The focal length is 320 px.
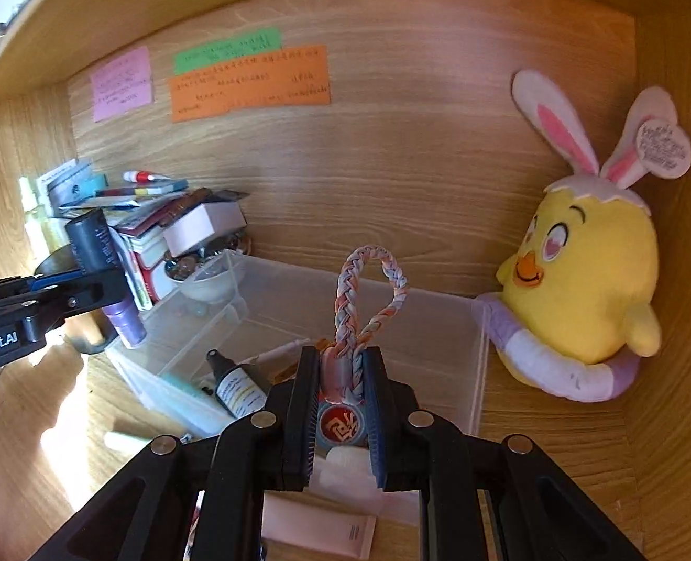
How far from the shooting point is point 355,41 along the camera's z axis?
0.806ft

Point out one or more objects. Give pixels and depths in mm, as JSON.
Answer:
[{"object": "small spray bottle", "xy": [237, 392], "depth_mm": 211}, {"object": "yellow chick plush", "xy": [584, 275], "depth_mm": 172}, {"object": "pink tube", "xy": [322, 530], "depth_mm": 164}, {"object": "bin", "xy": [479, 360], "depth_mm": 193}]

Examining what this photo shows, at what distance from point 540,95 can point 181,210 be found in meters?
0.373

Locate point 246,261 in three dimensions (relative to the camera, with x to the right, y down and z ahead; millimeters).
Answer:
(-97, -19, 308)

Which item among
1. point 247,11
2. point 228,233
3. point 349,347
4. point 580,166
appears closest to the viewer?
point 349,347

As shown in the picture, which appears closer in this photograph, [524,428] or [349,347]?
[349,347]

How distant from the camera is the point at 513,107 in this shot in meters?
0.242

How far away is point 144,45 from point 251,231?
305mm

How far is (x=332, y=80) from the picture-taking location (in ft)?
0.899

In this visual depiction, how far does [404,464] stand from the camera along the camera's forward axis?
2.64 inches

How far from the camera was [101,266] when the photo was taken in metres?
0.144

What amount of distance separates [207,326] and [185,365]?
48 mm

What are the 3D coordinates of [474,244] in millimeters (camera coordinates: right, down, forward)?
(140, -39, 329)

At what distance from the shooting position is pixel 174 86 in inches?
12.03

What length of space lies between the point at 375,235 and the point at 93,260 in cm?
28.1

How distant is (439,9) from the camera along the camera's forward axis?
0.208 meters

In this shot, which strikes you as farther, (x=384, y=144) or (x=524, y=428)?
(x=384, y=144)

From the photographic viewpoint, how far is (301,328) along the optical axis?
0.326 meters
